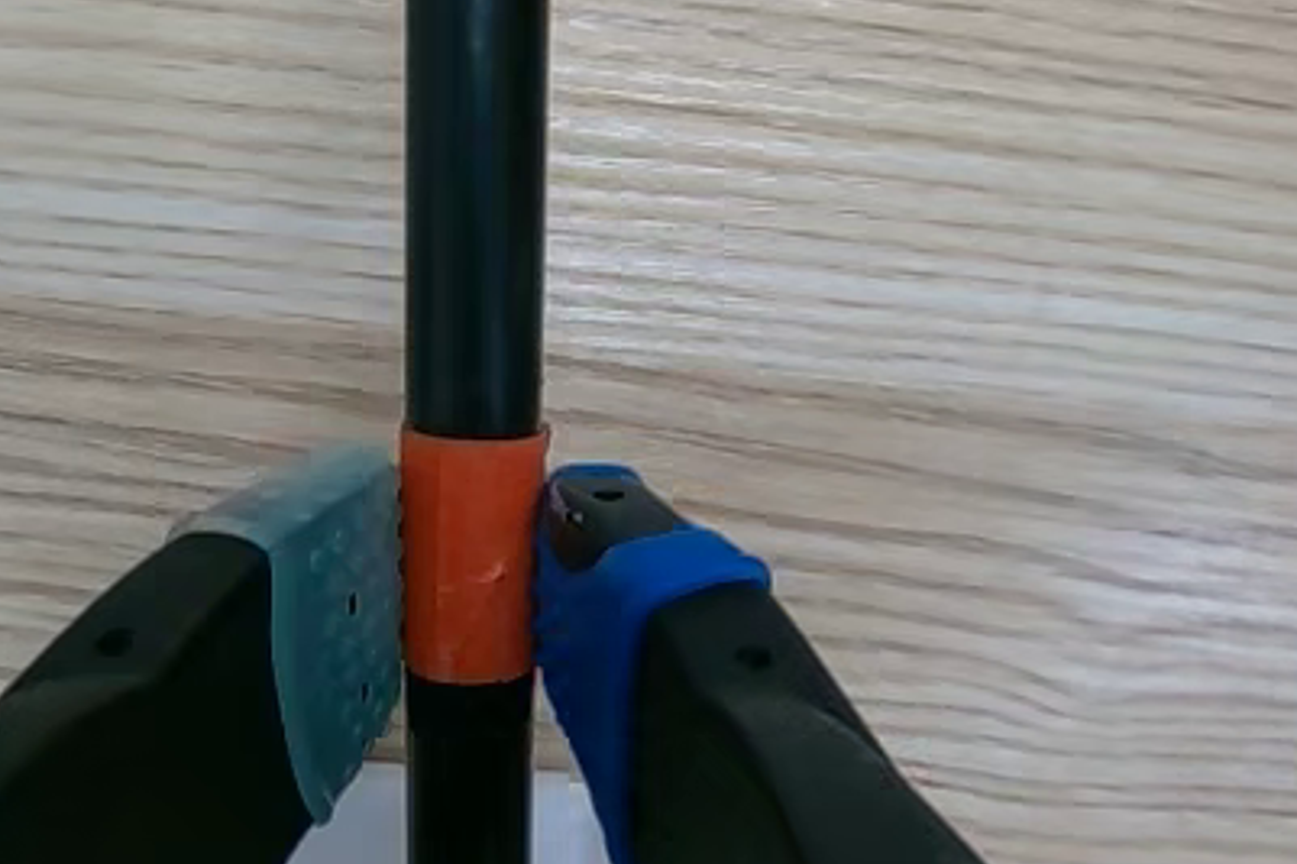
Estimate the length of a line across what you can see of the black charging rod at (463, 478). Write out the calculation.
Real span ≈ 1.2 cm
Edges: (402, 478), (541, 479)
Span in the image = √((541 - 402)² + (479 - 478)²) = 139 px
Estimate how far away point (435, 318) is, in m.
0.103
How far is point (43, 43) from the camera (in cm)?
15.5
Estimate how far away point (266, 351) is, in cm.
16.7
